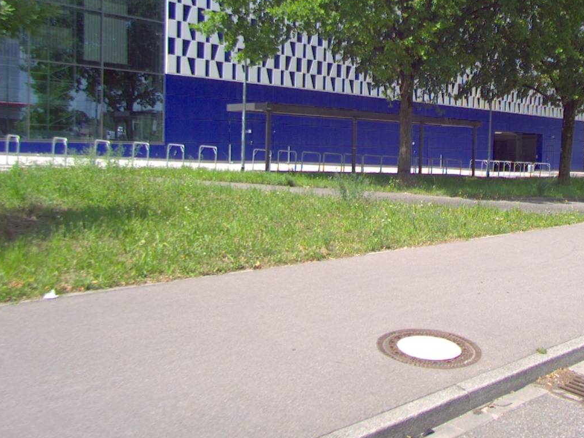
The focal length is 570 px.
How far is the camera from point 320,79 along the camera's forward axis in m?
30.7

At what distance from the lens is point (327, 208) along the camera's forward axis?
10.0 meters

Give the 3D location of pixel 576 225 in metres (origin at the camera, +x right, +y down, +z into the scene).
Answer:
(5.26, 0.15, 9.96)

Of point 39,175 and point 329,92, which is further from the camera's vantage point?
point 329,92

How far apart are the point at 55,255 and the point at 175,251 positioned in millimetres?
1167

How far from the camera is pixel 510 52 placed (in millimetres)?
19004

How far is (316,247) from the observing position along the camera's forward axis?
703 centimetres

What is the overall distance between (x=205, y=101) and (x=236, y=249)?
70.1 ft

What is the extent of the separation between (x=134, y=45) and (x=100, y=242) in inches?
1139

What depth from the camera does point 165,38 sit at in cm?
2550

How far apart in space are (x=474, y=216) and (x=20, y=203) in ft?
24.3

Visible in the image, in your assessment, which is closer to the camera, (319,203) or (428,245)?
(428,245)

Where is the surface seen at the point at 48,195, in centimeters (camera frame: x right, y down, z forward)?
(-359, -36, 906)

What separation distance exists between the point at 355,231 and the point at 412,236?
84cm

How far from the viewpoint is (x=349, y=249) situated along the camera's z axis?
721 cm

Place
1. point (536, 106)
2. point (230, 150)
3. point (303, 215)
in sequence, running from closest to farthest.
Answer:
point (303, 215) → point (230, 150) → point (536, 106)

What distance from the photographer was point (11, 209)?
8.39 meters

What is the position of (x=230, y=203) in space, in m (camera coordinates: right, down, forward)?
(-0.99, -0.26, 9.67)

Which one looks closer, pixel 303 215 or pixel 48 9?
pixel 48 9

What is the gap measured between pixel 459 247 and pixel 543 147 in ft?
143

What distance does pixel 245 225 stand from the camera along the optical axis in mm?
7937

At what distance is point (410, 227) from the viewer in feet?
27.9

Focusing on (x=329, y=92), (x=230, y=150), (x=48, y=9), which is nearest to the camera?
(x=48, y=9)
